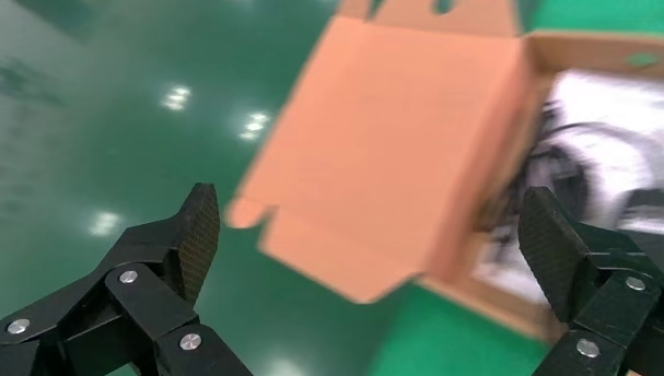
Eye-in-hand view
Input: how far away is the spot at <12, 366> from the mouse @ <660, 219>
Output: Approximately 0.377 metres.
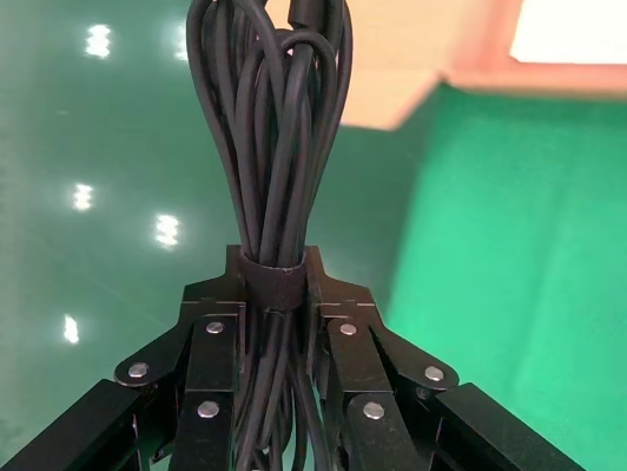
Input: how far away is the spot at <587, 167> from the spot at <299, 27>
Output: Approximately 0.298 metres.
